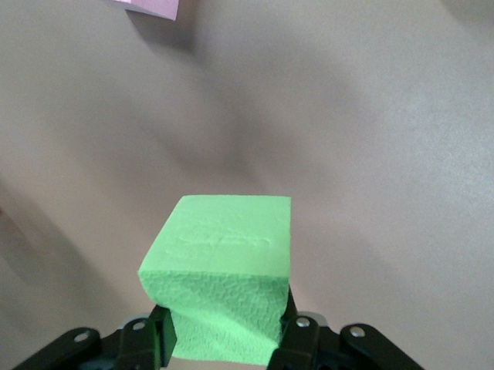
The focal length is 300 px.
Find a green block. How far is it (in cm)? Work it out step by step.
Location: (214, 266)
Opposite edges: (139, 277), (288, 280)
Size in pixels = sqrt((288 - 139)**2 + (280 - 277)**2) = 149 px
Physical size ~ 5.6 cm
Depth = focal length * physical size / size in pixels = 300 * 5.6 / 149 = 11.3 cm
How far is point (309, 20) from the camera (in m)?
0.243
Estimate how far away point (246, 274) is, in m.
0.106
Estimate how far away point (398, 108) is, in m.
0.241
